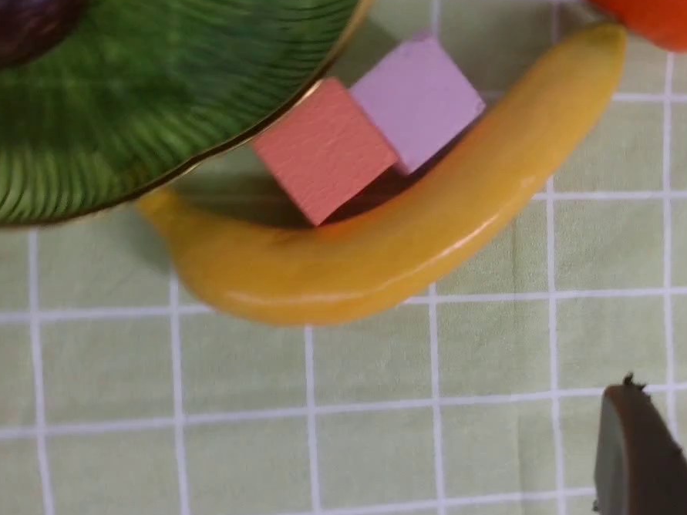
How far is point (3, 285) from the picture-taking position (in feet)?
0.876

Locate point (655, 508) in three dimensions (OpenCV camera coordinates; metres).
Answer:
(0.033, 0.026, 0.071)

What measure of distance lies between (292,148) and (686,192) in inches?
6.60

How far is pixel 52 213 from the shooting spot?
0.740ft

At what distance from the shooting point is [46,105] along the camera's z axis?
0.826ft

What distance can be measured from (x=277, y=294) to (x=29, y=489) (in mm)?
122

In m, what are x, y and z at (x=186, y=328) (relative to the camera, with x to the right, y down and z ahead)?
(-0.059, 0.027, 0.271)

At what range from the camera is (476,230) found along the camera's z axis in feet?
0.800

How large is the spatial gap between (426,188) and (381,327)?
2.43 inches

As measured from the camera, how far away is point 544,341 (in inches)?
11.01

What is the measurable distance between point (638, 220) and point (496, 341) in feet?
0.257

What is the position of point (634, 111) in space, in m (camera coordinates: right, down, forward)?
(0.121, -0.061, 0.283)

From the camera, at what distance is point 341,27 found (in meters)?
0.253

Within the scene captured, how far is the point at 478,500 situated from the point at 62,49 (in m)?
0.230

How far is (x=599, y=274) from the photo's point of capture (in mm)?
281

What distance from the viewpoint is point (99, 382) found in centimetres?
26.9

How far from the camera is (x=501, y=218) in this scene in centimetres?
24.7

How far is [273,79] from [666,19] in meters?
0.150
